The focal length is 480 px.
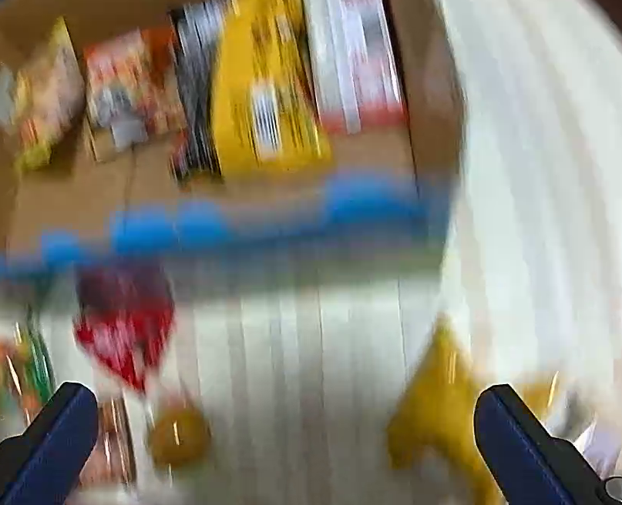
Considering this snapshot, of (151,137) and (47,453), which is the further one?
(151,137)

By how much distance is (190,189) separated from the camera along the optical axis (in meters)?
0.339

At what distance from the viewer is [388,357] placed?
10.94 inches

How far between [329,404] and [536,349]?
0.429ft

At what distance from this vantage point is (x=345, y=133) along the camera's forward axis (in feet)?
1.069

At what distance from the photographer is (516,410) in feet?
0.307

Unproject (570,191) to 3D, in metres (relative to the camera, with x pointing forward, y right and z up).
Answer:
(0.286, 0.177, 0.042)

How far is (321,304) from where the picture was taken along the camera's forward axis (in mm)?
293

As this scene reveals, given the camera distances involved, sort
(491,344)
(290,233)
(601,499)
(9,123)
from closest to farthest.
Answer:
1. (601,499)
2. (290,233)
3. (491,344)
4. (9,123)

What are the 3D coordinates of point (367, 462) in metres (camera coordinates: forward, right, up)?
(0.262, 0.034, -0.124)

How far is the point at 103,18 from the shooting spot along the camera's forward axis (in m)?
0.358

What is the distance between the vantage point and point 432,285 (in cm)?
28.4

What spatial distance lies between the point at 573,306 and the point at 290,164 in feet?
0.674

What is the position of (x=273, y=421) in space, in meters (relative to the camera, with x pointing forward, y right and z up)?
(0.279, -0.023, -0.104)

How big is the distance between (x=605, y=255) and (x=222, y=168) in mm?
265

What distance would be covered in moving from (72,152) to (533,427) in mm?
410

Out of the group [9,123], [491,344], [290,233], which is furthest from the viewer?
[9,123]

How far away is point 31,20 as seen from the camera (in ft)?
1.123

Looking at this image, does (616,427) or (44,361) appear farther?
(44,361)

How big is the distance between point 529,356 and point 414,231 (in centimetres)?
12.7

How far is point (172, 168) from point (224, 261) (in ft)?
0.492

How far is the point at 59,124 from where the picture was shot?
343mm
